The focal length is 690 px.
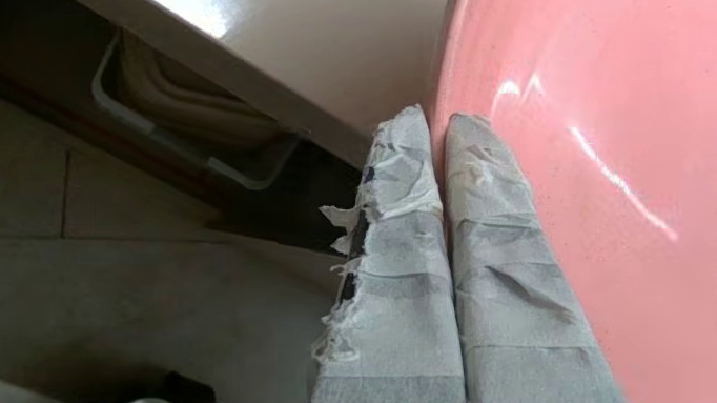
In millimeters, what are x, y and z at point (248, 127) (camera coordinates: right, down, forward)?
(-130, -87, 815)

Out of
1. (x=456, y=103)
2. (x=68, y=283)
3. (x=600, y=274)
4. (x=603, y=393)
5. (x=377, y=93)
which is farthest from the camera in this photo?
(x=68, y=283)

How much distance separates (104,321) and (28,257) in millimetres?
145

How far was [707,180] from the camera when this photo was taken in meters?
0.179

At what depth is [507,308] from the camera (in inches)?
3.43

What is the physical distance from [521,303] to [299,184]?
2.698ft

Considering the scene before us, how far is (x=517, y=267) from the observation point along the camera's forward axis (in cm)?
9.3

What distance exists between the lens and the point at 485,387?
0.258 feet

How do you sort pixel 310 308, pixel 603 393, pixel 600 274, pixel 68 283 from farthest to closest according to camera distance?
1. pixel 310 308
2. pixel 68 283
3. pixel 600 274
4. pixel 603 393

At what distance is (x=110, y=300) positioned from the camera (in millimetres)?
1055

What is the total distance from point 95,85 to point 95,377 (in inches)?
19.03

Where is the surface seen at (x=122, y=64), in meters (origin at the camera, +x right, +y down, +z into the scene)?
(-0.273, -0.158, 0.794)

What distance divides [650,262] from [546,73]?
0.188 feet

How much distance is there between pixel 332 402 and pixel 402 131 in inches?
2.10

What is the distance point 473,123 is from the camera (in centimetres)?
12.2

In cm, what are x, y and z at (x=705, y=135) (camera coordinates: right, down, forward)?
(9.2, -1.8, 17.7)

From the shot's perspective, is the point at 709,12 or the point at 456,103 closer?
the point at 456,103

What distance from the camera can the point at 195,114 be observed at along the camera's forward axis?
0.808 m

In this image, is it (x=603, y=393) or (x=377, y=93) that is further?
(x=377, y=93)

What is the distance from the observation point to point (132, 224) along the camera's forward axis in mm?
1065

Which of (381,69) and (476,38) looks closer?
(476,38)

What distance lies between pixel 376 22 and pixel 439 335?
0.583 feet

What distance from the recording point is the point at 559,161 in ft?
0.527
